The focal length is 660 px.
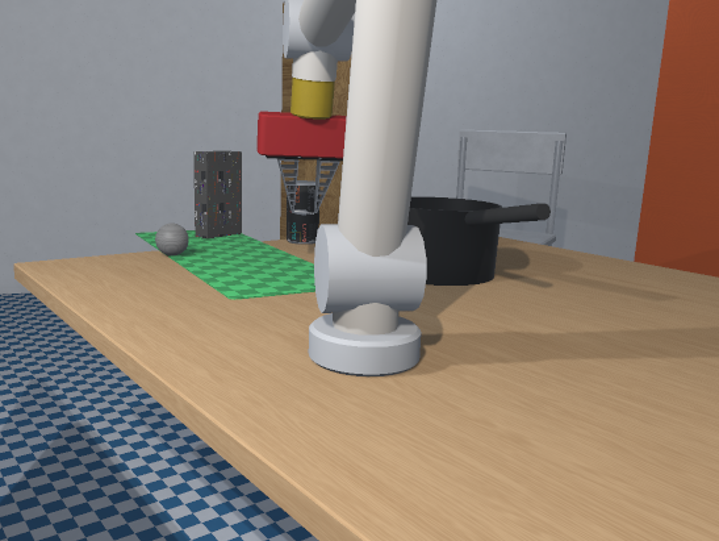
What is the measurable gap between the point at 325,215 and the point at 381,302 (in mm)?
2276

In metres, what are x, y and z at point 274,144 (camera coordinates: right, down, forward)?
(-0.131, -0.193, 1.012)

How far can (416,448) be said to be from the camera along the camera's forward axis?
489 mm

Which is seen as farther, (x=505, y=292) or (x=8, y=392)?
(x=8, y=392)

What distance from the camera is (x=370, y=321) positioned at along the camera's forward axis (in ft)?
2.088

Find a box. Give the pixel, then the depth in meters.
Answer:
[217,194], 1.331 meters

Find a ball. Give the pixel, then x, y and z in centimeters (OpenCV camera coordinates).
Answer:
(171, 238), at (-32.0, -5.4, 111.4)

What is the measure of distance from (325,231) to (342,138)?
1.458ft

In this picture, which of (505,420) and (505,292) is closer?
(505,420)

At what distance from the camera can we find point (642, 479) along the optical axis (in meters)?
0.460

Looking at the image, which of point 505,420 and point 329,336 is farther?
point 329,336

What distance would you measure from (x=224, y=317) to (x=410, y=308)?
0.260 m

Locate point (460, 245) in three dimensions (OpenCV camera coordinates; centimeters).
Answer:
(15.2, -3.8, 100.0)

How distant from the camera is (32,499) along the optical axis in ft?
4.802

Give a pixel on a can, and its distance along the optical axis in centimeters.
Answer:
(301, 224), 130.7 centimeters

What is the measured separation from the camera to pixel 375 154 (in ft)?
1.891

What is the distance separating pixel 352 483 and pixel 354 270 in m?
0.226

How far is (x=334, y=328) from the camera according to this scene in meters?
0.656

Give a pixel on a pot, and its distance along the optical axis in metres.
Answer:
[464,236], 0.999 metres

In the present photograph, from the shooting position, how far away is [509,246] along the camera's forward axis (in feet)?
4.544

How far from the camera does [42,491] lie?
4.912ft
